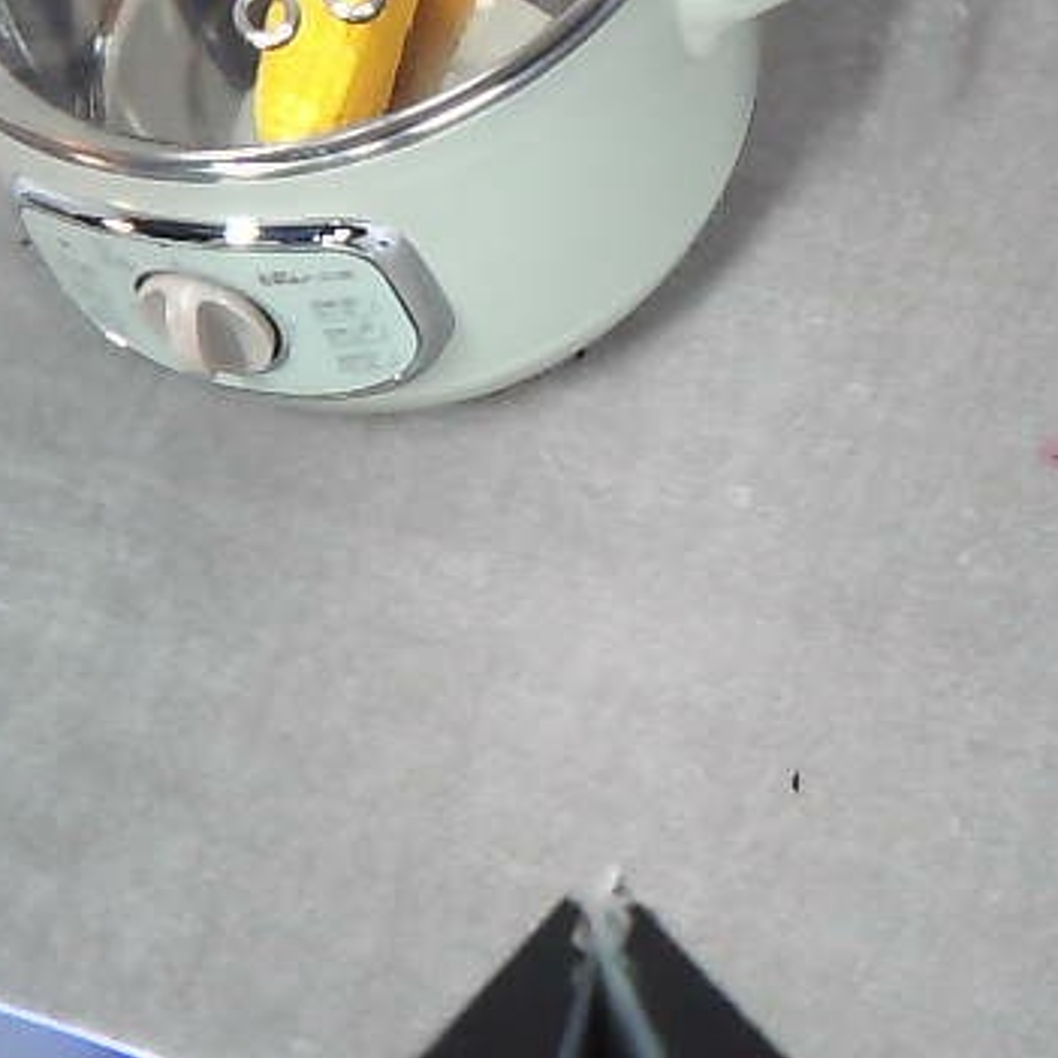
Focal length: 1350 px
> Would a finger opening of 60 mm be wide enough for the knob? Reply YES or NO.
YES
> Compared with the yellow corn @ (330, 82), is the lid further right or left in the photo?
left
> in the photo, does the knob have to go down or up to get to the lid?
up
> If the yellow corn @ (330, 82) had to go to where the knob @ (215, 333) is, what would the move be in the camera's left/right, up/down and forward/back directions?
28 mm to the left, then 77 mm down, then 19 mm back
